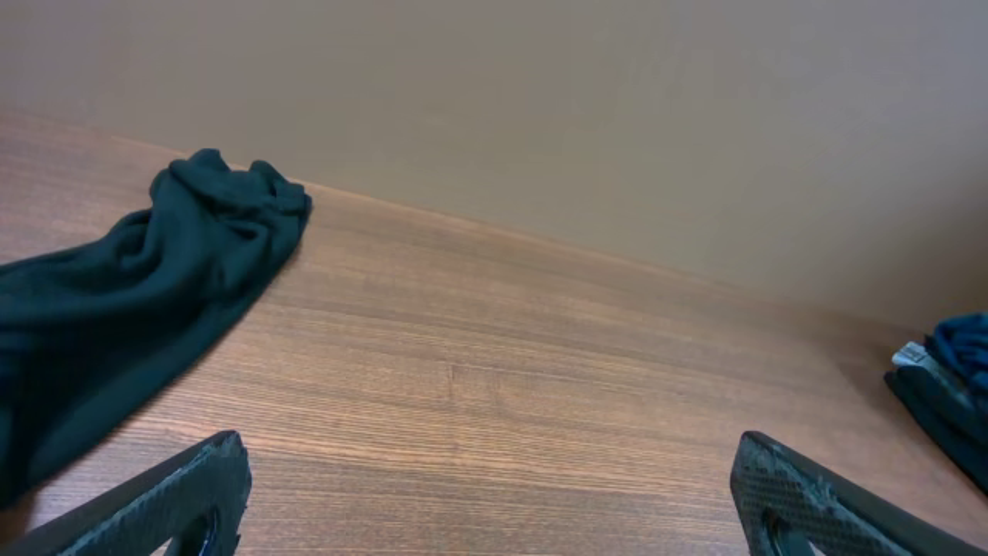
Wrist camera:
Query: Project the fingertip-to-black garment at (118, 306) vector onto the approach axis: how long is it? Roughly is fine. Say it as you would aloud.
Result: seventeen centimetres
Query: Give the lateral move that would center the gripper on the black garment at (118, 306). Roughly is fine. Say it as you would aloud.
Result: twenty-one centimetres left
